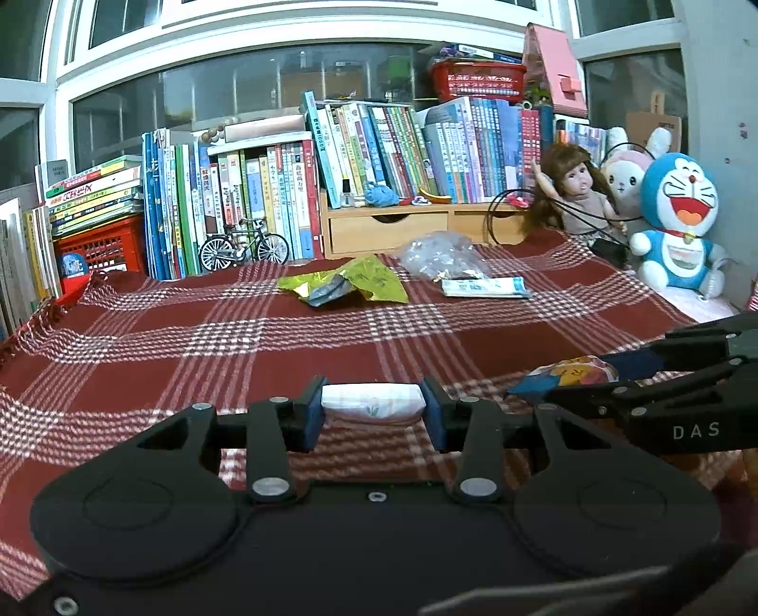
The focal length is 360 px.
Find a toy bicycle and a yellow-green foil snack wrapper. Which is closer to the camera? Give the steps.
Toy bicycle: pixel (219, 251), depth ~ 62.7 cm
Yellow-green foil snack wrapper: pixel (364, 275), depth ~ 40.3 cm
Depths: 40.3 < 62.7
Closer to the camera: yellow-green foil snack wrapper
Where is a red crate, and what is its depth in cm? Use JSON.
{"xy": [456, 77], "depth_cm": 64.9}
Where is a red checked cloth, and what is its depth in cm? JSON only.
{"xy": [90, 375], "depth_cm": 28.5}
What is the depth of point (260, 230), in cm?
66.3
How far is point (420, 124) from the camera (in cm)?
67.8
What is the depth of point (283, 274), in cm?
57.0
